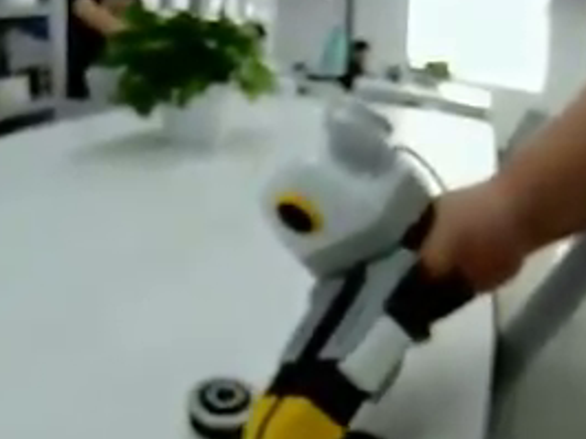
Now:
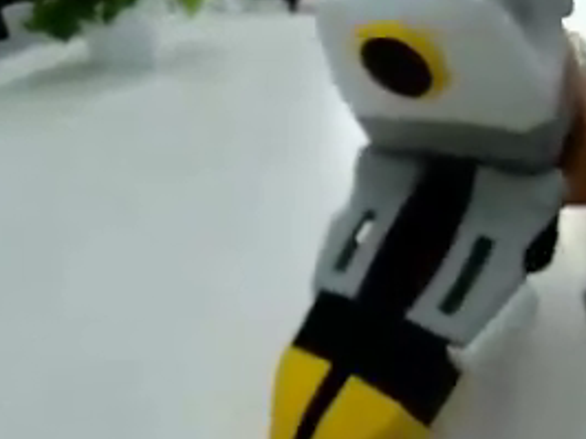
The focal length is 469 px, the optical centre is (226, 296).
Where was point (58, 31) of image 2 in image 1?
[139, 108]
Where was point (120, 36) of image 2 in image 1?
[189, 118]
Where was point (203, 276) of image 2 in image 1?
[230, 296]
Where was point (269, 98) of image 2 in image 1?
hidden
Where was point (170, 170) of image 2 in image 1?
[218, 232]
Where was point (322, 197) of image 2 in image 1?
hidden
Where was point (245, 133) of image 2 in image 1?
hidden
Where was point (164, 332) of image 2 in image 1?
[202, 321]
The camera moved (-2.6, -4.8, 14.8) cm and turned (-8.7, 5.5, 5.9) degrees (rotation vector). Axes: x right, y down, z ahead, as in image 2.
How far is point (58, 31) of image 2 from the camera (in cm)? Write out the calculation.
In image 1: (139, 108)
Lens distortion: too large to triangulate
Depth ≈ 64.8 cm
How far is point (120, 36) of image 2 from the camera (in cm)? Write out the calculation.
In image 1: (189, 118)
Lens distortion: too large to triangulate
Depth ≈ 66.4 cm
